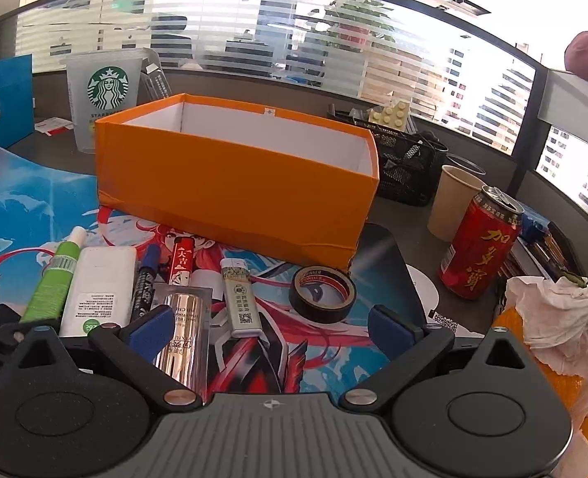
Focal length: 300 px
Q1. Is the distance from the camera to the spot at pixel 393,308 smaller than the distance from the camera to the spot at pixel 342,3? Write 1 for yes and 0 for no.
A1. 1

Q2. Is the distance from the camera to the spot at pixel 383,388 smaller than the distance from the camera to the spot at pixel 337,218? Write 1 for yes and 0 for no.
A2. 1

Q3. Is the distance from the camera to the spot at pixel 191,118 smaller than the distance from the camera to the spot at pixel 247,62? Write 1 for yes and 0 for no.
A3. 1

